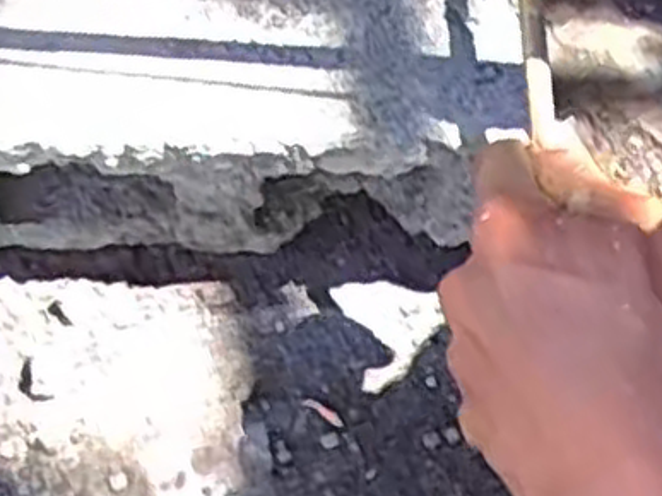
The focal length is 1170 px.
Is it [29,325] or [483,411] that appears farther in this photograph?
[29,325]

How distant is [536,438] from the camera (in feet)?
1.11

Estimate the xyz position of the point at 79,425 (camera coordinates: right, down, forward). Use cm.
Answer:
(-10.8, 7.5, 52.3)

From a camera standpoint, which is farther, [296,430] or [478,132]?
[296,430]

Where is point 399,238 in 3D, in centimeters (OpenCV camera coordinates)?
(3.3, -0.5, 56.3)

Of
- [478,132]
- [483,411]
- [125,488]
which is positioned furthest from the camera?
[125,488]

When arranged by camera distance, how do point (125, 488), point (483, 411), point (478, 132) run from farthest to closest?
1. point (125, 488)
2. point (478, 132)
3. point (483, 411)

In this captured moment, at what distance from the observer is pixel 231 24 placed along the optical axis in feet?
1.53

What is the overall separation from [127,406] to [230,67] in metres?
0.16

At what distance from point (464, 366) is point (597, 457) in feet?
0.25

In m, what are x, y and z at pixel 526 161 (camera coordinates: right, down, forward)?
(0.067, -0.030, 0.399)

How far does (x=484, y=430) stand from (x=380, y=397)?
16.3 cm

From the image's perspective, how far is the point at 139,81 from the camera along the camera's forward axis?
1.504 feet

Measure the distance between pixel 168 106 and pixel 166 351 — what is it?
130mm

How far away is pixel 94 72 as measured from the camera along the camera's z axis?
459mm

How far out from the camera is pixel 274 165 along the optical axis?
1.525ft

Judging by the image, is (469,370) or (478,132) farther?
(478,132)

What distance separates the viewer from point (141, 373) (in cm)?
52.9

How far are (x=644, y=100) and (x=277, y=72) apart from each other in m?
0.24

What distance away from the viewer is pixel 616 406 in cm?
31.6

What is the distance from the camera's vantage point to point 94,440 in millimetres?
520

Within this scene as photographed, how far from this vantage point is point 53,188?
1.764 feet

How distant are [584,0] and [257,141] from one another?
10.92 inches
